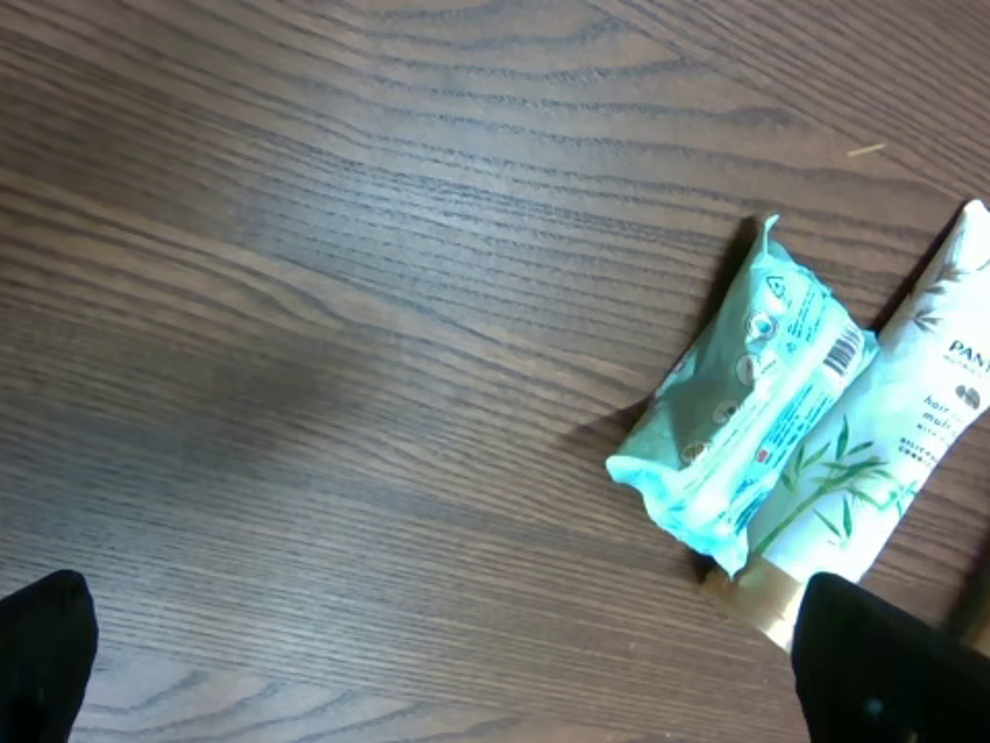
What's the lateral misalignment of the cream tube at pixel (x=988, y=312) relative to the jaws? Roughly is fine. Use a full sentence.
The side-to-side move that centers the gripper on the cream tube is 24 cm right.
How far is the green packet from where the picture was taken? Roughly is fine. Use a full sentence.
In camera coordinates, the green packet has a depth of 26 cm.
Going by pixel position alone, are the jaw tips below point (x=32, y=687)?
No.
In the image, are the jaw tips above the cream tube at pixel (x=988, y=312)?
No.
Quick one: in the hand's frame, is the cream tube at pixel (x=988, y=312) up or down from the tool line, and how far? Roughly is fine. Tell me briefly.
Go 3 cm down.
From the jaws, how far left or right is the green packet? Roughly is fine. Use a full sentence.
Centering the tool tip on the green packet calls for a sideways translation of 13 cm right.
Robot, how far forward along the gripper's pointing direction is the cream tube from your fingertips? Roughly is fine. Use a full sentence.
In the gripper's forward direction, the gap from the tips to the cream tube measures 20 cm.
